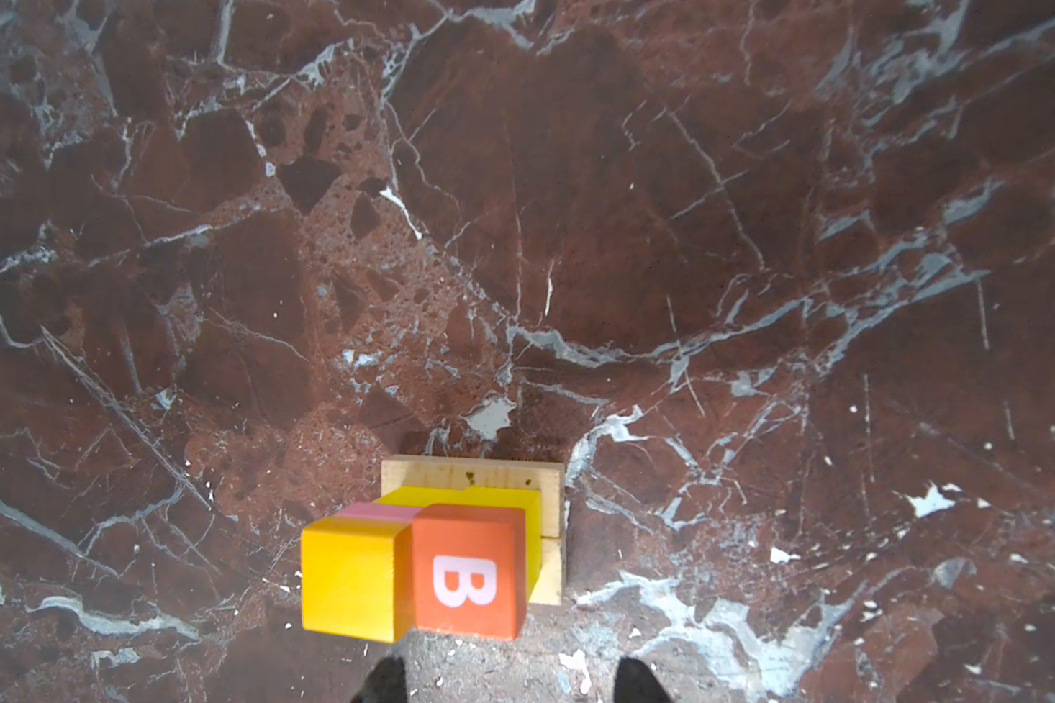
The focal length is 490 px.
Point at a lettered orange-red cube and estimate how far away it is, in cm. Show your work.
Location: (466, 539)
Edge pixels: (412, 569), (527, 573)
Apparent size = √((527 - 412)² + (573 - 569)²) = 115 px
Physical size ≈ 3.1 cm
Distance from the camera = focal length × physical size / apparent size = 490 × 3.1 / 115 = 13.2 cm
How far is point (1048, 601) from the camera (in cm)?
15.9
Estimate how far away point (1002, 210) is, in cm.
15.6
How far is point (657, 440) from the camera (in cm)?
18.8
